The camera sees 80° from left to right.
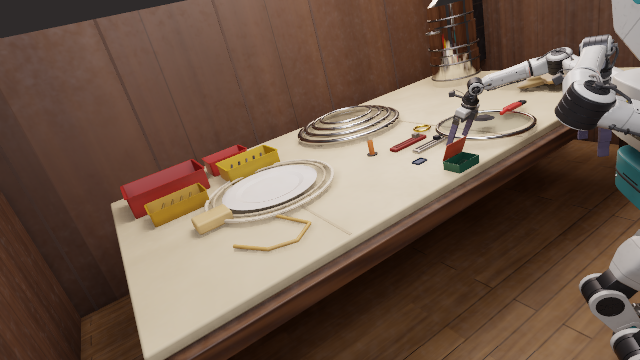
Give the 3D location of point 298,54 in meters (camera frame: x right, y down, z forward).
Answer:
(-0.178, -1.041, 3.151)

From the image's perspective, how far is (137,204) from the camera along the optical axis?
2.07 m

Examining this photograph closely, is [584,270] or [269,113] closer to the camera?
[584,270]

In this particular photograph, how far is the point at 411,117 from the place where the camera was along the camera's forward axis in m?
2.59

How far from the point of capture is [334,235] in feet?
4.74

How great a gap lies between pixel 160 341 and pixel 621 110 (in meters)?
1.29

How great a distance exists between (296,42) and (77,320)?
2.62 meters

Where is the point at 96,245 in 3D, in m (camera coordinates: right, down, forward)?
(-1.573, 0.461, 2.675)

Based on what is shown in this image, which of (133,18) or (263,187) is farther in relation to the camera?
(133,18)

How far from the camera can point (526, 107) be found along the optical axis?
222.0cm

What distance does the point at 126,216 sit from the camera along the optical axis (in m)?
2.17

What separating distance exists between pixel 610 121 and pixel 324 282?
921mm

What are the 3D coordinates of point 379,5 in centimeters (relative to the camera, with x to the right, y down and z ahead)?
(54.1, -158.7, 345.6)

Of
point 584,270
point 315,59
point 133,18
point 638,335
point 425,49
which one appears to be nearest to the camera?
point 638,335

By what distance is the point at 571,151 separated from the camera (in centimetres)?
323.7

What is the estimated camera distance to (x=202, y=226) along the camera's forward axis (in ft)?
5.56

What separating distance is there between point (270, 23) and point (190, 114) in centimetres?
94.8

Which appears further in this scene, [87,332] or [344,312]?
[87,332]

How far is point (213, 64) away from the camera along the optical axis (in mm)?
2818

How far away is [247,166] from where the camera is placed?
2.22 metres

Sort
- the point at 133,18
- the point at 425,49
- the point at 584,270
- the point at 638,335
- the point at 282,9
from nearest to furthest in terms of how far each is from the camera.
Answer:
the point at 638,335, the point at 584,270, the point at 133,18, the point at 282,9, the point at 425,49

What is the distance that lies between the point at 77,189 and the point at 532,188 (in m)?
3.23

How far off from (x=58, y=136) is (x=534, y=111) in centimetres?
288.6
